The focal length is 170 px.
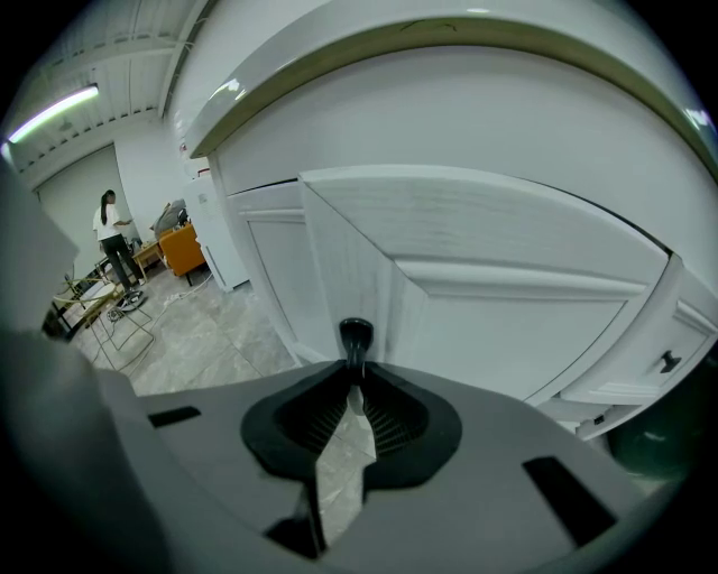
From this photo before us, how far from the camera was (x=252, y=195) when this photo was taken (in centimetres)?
20.9

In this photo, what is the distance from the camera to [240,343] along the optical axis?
2.467ft

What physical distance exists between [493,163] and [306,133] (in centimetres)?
15.4

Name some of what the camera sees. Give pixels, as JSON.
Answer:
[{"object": "person", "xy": [112, 239]}]

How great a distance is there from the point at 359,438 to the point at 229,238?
138.2 cm

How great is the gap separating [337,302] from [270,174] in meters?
0.186

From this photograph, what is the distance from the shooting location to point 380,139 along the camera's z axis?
10.3cm

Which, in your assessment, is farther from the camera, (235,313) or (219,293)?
(219,293)

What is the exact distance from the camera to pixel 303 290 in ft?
0.928

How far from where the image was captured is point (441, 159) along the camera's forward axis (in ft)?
0.307

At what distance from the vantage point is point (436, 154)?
93mm

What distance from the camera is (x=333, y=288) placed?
0.095 meters

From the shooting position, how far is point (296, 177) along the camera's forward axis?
15.9 cm

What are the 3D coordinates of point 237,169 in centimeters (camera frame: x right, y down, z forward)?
(-18.4, -16.9, 19.4)

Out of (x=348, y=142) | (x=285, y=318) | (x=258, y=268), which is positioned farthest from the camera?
(x=285, y=318)

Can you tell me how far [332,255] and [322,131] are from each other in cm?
12.4

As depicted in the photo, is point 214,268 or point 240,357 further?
point 214,268

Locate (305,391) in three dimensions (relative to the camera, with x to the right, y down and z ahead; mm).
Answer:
(-25, 51, 68)
